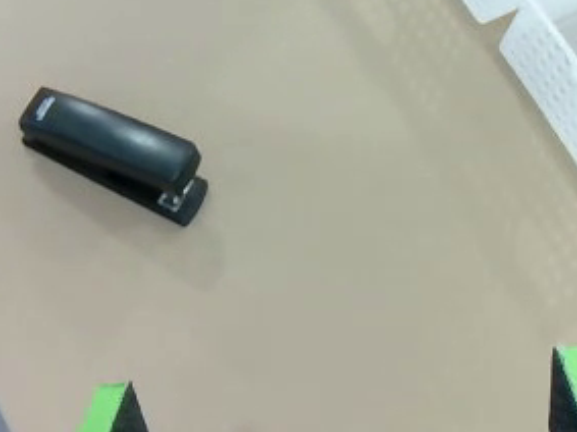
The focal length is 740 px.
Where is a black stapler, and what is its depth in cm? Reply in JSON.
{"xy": [139, 162], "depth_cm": 40.4}
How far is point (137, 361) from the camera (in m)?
0.42
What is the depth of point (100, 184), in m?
0.45
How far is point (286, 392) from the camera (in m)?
0.43
